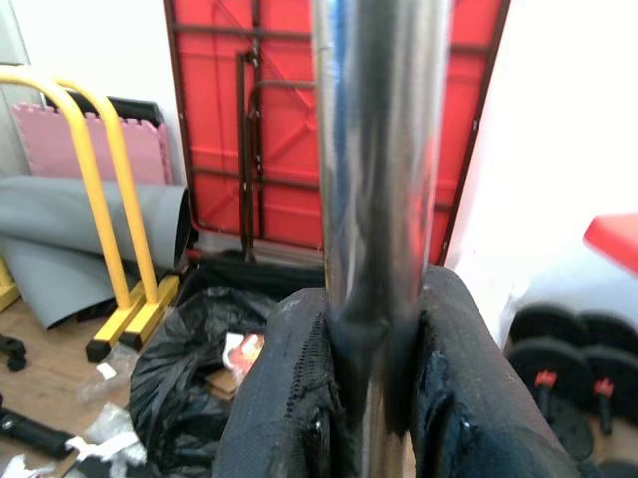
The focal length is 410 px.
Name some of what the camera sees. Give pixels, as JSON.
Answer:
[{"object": "pole", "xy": [380, 198]}]

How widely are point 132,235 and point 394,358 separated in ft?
3.99

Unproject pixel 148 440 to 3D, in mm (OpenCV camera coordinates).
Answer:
(-338, 408, 802)

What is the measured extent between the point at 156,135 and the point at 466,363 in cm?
135.9

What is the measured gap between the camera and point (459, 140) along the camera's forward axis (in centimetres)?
105.8

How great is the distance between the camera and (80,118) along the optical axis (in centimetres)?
97.9

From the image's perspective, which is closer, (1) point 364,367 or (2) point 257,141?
(1) point 364,367

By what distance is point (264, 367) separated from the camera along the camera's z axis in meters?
0.07

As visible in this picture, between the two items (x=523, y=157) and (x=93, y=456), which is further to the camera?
(x=523, y=157)

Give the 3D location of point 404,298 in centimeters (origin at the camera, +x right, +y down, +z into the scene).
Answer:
(1.4, 1.1, 6.8)

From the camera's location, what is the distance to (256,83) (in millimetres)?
1090

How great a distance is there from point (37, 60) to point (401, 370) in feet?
5.56

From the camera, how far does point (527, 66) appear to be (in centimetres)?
99.3

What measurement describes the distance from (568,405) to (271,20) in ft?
3.99

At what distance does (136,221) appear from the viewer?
113.8 cm

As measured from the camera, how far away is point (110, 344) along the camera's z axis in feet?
3.77

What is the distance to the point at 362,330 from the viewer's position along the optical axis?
0.07 m

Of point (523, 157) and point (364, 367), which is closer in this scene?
point (364, 367)
